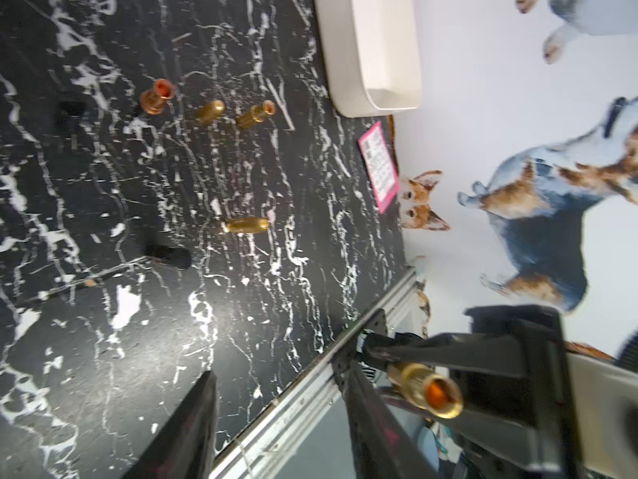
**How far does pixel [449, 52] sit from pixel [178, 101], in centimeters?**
That's roughly 58.6 cm.

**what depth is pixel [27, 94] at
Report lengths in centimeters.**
I'd estimate 19.3 cm.

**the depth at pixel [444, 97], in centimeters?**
I'd say 63.7 cm.

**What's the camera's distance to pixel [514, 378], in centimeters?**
Somewhere near 17.0 cm.

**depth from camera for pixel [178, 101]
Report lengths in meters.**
Around 0.289 m.

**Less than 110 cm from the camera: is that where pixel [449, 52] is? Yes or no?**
yes

